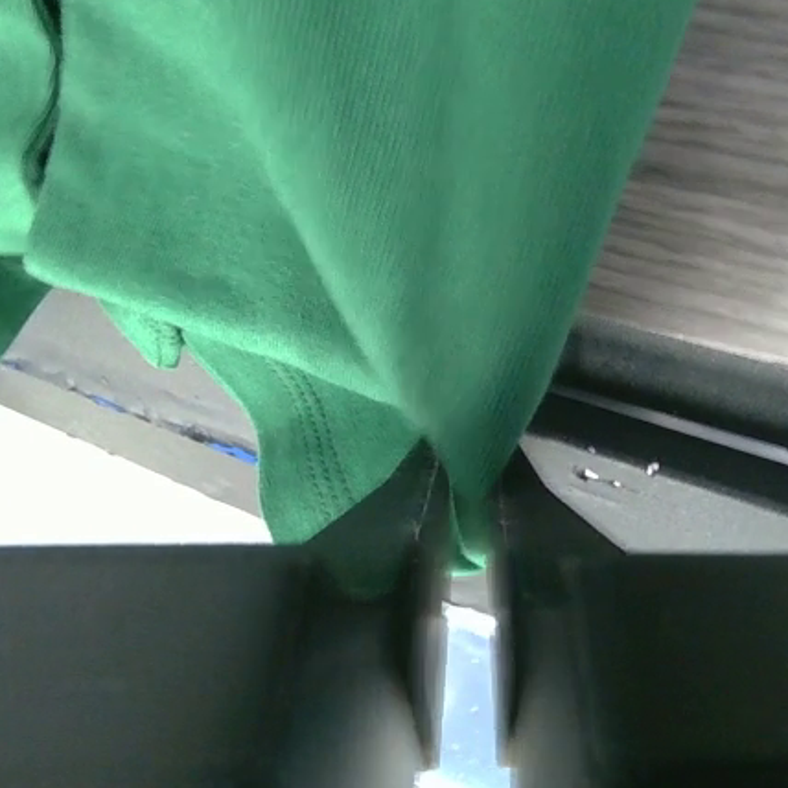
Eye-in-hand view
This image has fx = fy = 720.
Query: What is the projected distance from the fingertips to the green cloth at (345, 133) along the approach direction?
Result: 0.3 inches
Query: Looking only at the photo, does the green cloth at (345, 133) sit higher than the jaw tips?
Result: yes
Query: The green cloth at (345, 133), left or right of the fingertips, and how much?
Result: 0.7 inches to the left
